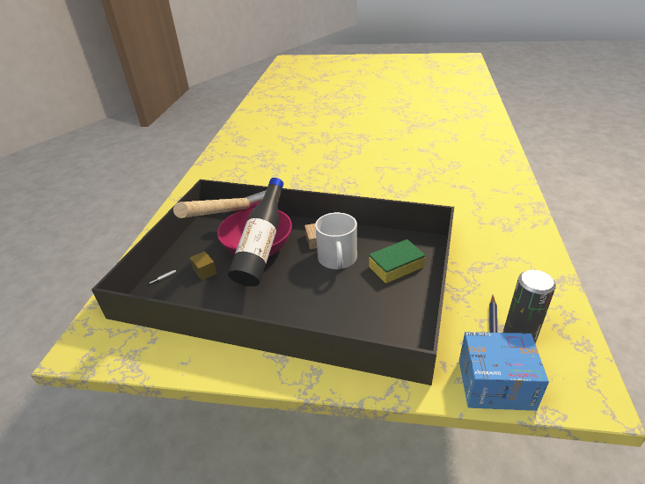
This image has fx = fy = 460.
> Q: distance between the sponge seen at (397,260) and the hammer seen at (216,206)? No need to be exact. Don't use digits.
thirty-six centimetres
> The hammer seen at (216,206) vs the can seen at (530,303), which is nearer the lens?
the can
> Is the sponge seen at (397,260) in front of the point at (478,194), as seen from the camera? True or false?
true
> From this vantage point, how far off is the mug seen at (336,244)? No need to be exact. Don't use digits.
eighty-eight centimetres
